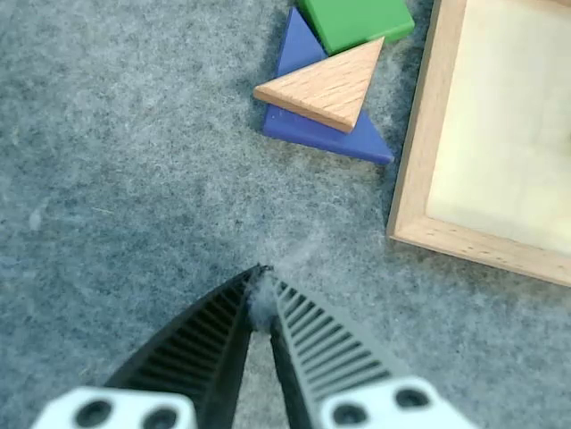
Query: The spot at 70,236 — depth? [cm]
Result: Maybe 13.5 cm.
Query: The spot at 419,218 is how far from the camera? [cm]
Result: Estimated at 13.7 cm.
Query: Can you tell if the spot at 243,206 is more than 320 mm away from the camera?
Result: no
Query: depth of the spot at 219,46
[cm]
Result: About 14.9 cm.
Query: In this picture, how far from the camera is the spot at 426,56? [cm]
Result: The camera is 15.0 cm from the spot at 426,56.
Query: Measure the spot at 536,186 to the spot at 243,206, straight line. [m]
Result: ~0.109 m
